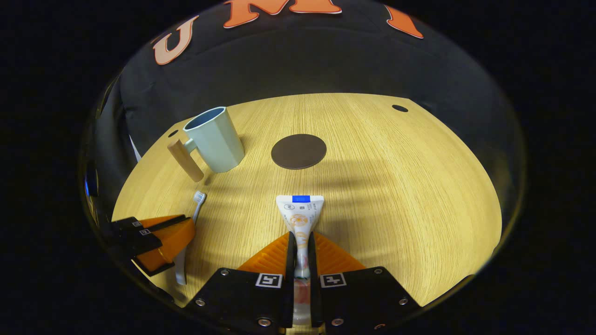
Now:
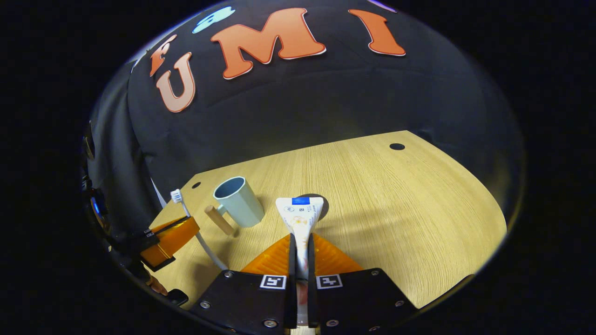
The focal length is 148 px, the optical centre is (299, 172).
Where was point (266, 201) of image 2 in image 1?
[249, 141]
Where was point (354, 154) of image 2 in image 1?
[354, 105]
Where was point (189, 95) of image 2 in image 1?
[181, 47]
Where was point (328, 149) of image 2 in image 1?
[324, 98]
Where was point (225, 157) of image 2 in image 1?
[208, 104]
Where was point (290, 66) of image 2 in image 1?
[299, 18]
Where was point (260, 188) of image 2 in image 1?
[243, 128]
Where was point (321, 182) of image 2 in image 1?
[317, 124]
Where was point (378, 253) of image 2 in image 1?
[390, 212]
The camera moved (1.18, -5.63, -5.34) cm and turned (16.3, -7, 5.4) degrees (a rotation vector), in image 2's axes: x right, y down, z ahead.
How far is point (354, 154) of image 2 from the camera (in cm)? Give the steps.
Match in image 1: (354, 105)
Lens distortion: too large to triangulate
Estimated depth ≈ 43.1 cm
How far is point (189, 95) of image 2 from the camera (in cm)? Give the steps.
Match in image 1: (181, 47)
Lens distortion: too large to triangulate
Estimated depth ≈ 41.0 cm
